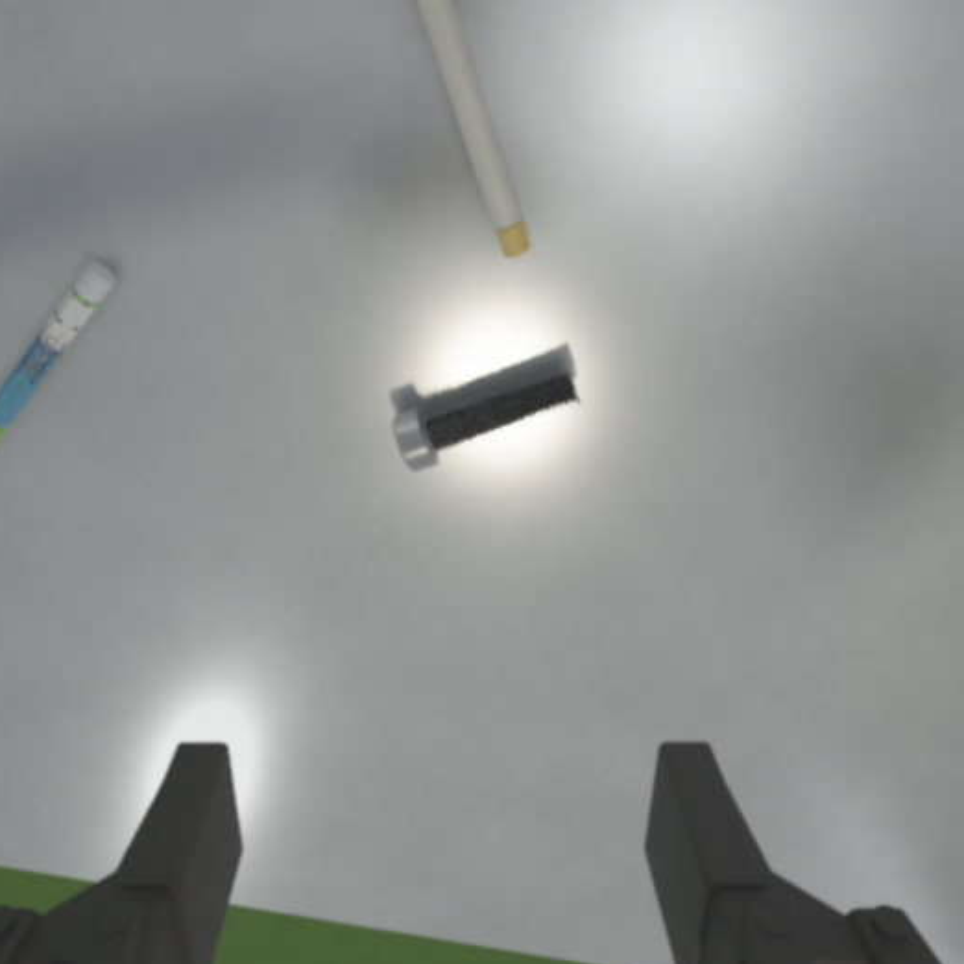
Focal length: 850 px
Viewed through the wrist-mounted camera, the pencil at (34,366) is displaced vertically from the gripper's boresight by 16 millimetres up.
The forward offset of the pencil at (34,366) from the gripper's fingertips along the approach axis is 213 millimetres.
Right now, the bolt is 207 millimetres from the gripper tips.
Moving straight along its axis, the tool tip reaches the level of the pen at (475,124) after 204 millimetres.
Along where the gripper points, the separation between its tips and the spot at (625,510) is 229 millimetres.
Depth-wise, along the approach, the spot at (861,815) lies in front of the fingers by 249 millimetres.
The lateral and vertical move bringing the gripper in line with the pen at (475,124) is 11 millimetres to the right and 102 millimetres up.
